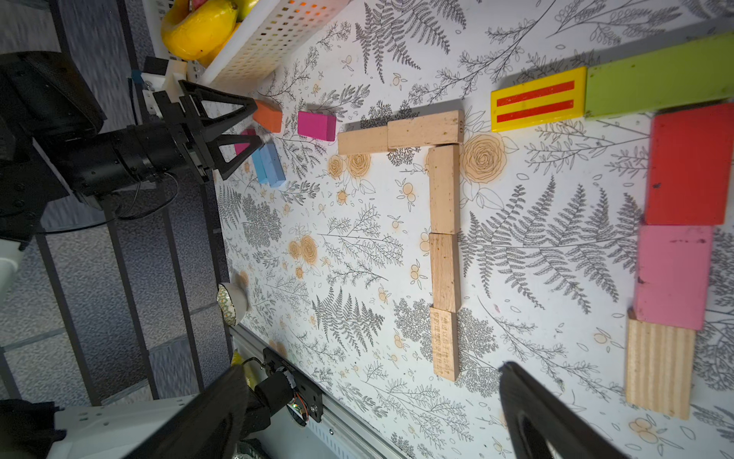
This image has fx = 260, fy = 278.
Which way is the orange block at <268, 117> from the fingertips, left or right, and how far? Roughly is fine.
16 cm left.
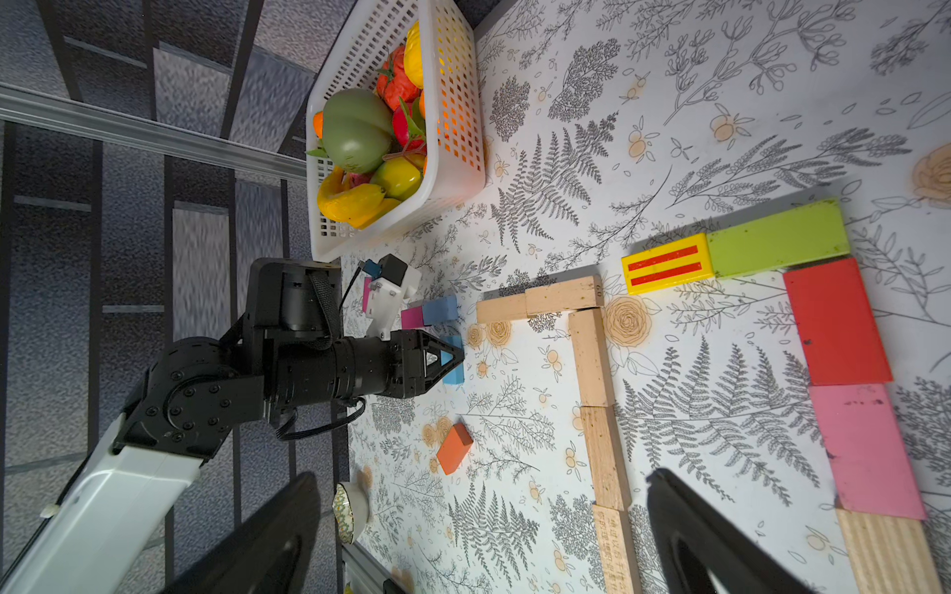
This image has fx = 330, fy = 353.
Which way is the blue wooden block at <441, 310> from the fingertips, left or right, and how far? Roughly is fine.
5 cm left.
